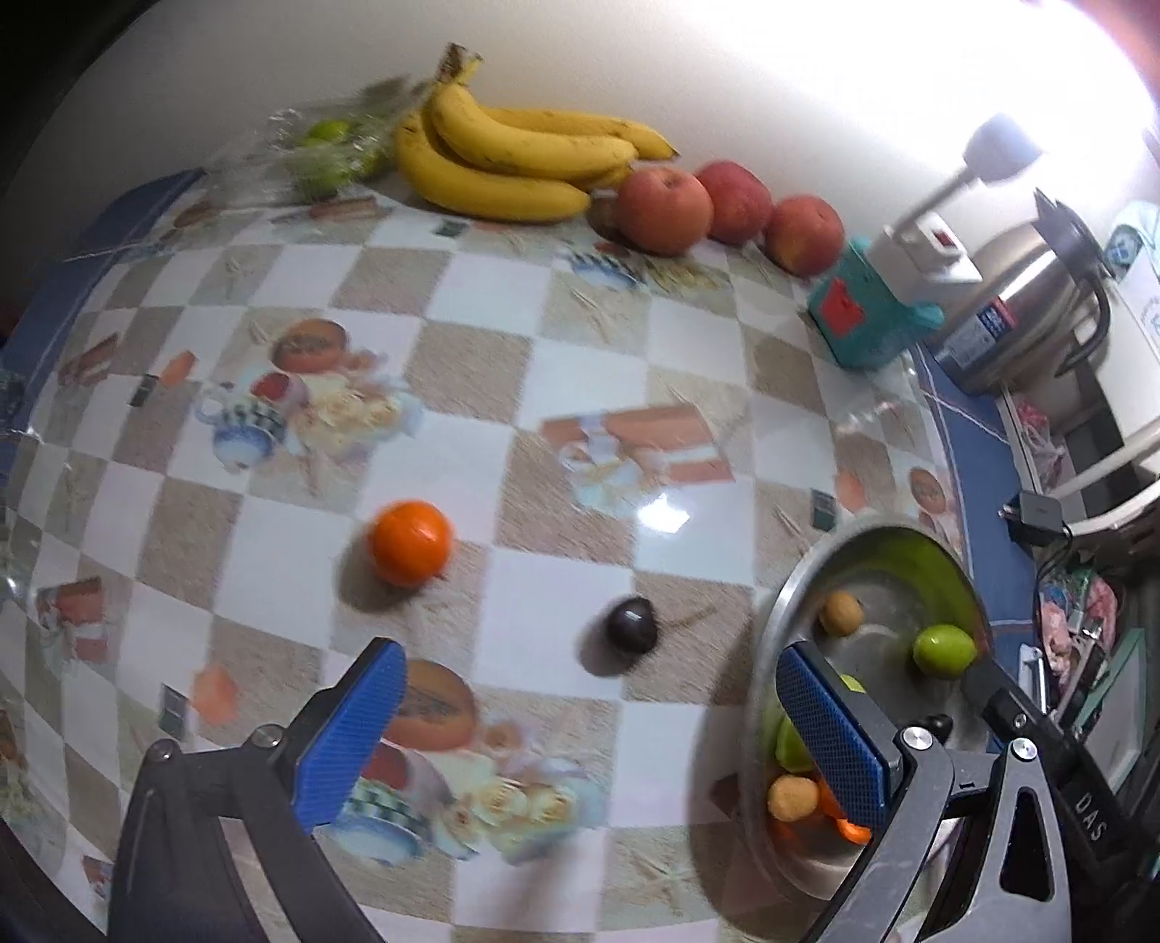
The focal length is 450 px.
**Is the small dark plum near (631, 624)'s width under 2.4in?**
yes

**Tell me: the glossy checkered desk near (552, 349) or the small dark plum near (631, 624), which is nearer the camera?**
the small dark plum

